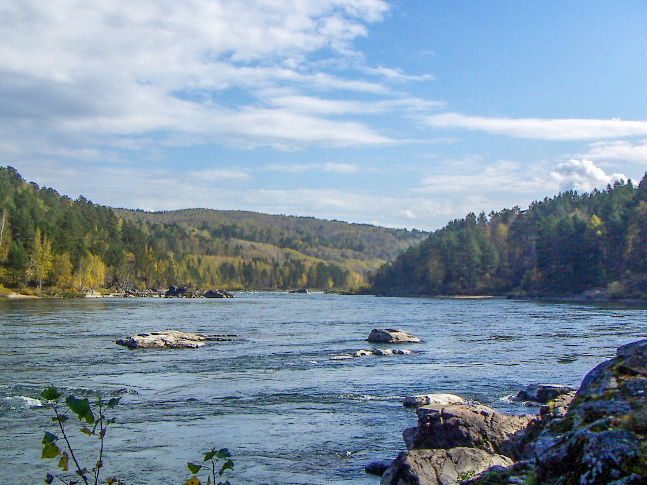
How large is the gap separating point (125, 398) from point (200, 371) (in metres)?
6.06

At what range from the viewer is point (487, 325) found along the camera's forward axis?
4829cm

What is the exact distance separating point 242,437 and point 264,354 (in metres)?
16.6

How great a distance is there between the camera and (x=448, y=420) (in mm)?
12143

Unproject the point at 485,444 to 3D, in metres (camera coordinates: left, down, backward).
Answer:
(-3.41, 4.27, -11.71)

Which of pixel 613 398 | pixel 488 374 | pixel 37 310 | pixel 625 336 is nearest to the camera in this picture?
pixel 613 398

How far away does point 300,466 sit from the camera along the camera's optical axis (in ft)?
39.0

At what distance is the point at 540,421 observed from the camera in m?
10.3

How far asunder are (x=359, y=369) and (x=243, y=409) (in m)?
8.81

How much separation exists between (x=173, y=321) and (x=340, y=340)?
21164 mm

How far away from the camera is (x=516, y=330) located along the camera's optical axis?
4302cm

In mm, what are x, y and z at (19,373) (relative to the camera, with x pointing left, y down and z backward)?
(12029, 5205, -22669)

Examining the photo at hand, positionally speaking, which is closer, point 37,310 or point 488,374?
point 488,374

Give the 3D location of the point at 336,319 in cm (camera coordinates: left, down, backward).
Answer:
(-144, 825, -6018)

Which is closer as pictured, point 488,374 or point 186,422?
point 186,422

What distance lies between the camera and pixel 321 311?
7444 cm

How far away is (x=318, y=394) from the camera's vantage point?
19.4m

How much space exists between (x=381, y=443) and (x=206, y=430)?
14.8 feet

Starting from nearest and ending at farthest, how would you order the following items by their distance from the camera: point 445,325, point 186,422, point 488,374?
point 186,422, point 488,374, point 445,325

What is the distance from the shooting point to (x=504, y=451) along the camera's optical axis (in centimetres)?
1135

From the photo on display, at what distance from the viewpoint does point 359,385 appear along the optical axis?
21.2 m

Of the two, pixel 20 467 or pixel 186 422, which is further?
pixel 186 422

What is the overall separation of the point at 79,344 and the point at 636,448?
32.6 meters
